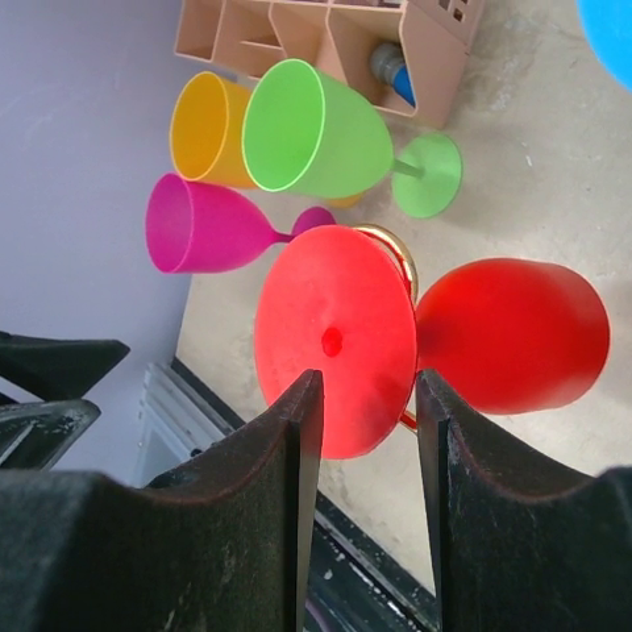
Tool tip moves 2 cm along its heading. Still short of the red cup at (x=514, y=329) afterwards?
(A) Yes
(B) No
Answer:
A
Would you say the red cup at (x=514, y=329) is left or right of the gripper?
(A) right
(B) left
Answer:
A
